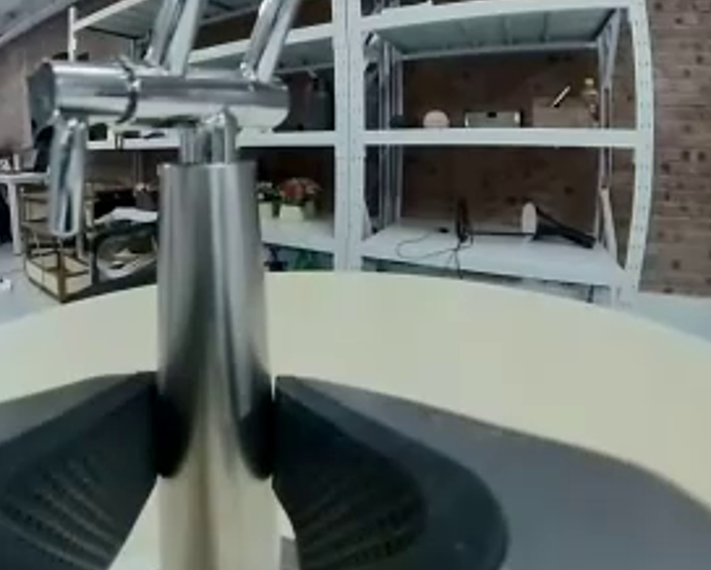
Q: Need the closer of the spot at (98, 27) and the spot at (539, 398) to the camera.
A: The spot at (539, 398)
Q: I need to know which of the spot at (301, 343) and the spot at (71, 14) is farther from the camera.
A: The spot at (71, 14)
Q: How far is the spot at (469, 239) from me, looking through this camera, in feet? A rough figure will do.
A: 5 feet
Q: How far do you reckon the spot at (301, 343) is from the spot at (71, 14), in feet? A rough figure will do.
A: 9 feet
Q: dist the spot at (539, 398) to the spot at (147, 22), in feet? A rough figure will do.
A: 9 feet
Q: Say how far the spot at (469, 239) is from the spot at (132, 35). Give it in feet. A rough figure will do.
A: 8 feet
